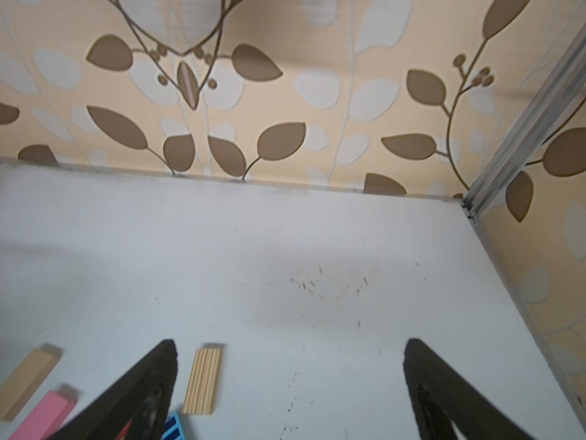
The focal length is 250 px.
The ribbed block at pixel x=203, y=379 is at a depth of 29.0 centimeters.
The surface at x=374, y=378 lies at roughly 31.5 centimeters from the camera.
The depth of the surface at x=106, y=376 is 29.5 centimeters.
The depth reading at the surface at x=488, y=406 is 6.7 centimeters.
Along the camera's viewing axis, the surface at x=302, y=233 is 46.7 centimeters out.
